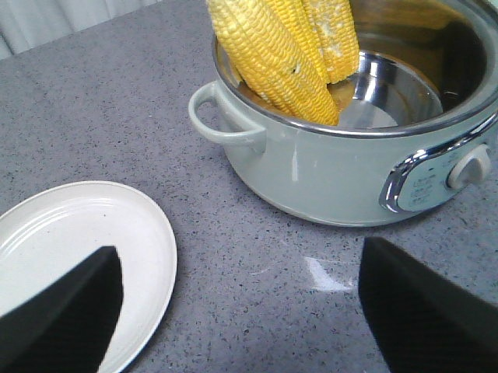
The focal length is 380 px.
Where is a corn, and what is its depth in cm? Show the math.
Location: (268, 58)
Opposite edges: (245, 80), (297, 43)
Apparent span = √((297 − 245)² + (80 − 43)²) = 64 px
True span ≈ 4.7 cm
Distance from the camera = focal length × true span / apparent span = 380 × 4.7 / 64 = 27.9 cm
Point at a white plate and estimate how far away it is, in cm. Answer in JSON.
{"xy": [61, 224], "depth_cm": 38.0}
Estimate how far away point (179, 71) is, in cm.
53.6
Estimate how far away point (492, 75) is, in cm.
28.0
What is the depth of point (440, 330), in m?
0.079
